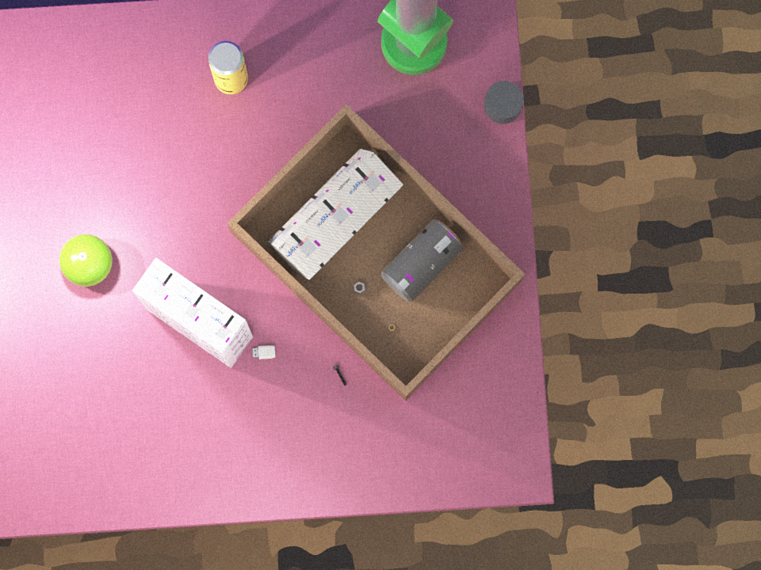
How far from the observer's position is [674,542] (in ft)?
13.061

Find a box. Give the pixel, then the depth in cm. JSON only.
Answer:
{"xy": [335, 213], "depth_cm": 330.8}

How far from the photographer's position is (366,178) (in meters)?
3.314

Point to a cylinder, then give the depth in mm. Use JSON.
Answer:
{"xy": [503, 102], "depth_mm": 3382}

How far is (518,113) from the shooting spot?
11.136 feet

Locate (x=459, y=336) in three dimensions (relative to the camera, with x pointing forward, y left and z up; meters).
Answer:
(3.291, -0.119, -0.077)

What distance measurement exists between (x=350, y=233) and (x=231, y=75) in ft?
0.987

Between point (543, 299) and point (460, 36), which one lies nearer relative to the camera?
point (460, 36)

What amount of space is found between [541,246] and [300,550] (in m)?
0.720

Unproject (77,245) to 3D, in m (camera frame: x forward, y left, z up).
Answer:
(3.315, 0.462, 0.061)

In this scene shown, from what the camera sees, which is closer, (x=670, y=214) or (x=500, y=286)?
(x=500, y=286)

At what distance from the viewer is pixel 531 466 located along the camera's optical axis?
3336 millimetres

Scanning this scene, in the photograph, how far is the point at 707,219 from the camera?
13.359 feet

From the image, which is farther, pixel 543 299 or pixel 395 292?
pixel 543 299

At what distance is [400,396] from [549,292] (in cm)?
77.3

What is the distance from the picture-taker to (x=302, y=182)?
3399 millimetres

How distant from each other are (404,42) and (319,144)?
21.1cm

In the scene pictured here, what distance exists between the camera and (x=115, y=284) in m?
3.377

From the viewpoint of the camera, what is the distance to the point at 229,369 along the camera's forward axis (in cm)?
335.7
